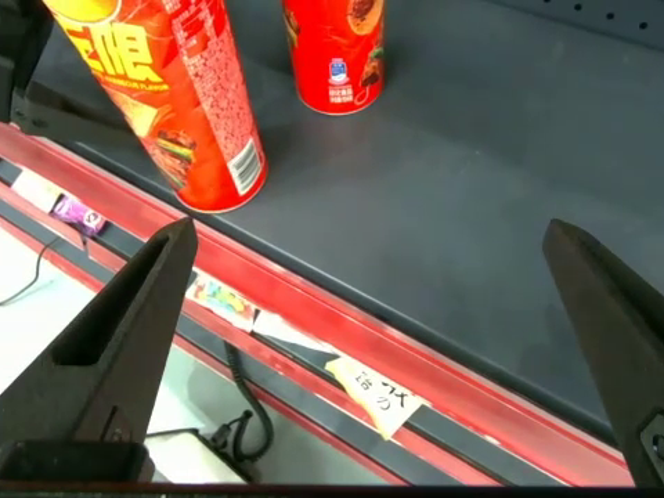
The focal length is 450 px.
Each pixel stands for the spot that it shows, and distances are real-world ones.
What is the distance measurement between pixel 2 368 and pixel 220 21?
1.413 metres

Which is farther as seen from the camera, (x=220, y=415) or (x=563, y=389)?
(x=220, y=415)

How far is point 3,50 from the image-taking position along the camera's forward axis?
24.3 centimetres

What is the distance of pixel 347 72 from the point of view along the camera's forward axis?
0.300 meters

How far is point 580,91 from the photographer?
0.330m

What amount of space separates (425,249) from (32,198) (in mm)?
842

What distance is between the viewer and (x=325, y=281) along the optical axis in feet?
0.891

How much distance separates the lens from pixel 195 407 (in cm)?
113.6

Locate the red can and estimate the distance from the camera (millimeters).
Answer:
(176,96), 205 millimeters

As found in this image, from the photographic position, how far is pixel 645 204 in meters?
0.283

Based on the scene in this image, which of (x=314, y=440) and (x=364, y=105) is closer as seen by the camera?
(x=364, y=105)

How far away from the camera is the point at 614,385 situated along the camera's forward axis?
0.091 metres

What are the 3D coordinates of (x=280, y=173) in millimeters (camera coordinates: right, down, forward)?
(-36, -52, 311)

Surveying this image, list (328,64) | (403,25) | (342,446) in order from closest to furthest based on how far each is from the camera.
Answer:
(328,64)
(403,25)
(342,446)

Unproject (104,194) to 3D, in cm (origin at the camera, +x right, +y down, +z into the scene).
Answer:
(-16.8, -4.0, 33.3)

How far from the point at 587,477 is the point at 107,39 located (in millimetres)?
302

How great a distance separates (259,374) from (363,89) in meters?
0.875

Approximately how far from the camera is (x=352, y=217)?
29.1 centimetres
